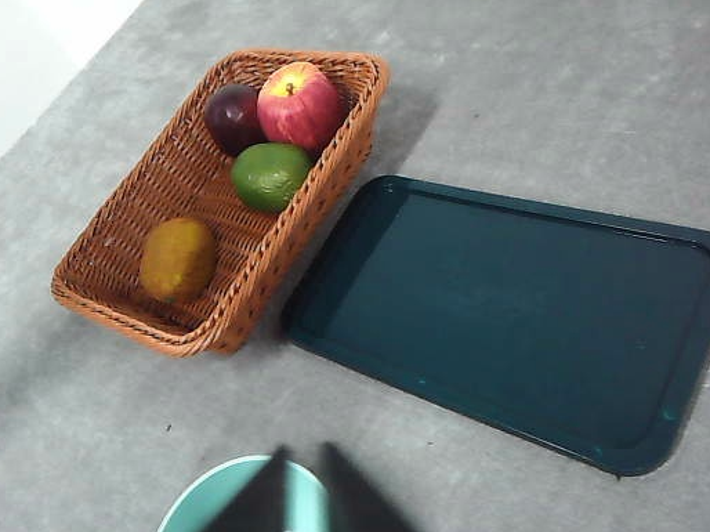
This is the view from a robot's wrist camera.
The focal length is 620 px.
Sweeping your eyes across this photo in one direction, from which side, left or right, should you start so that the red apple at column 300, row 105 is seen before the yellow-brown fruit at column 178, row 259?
right

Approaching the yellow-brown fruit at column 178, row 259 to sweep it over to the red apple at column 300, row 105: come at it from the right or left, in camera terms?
left

